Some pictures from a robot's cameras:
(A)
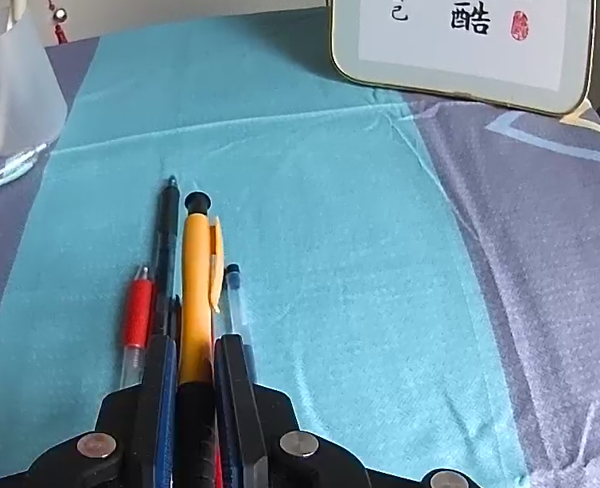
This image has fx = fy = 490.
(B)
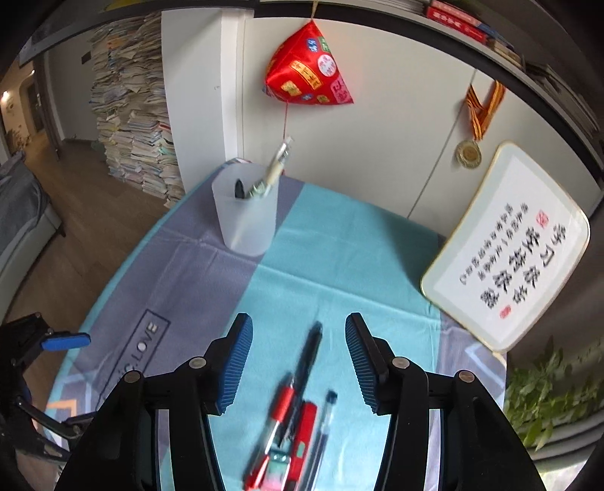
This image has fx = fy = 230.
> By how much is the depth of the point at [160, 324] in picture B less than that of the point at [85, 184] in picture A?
6.4 cm
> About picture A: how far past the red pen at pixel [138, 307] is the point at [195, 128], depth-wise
about 9.7 cm
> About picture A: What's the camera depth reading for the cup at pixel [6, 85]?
about 27.2 cm
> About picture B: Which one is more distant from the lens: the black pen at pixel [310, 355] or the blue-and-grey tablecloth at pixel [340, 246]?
the blue-and-grey tablecloth
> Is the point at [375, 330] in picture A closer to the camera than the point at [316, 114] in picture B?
yes
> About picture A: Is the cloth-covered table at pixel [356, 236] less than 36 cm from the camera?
yes
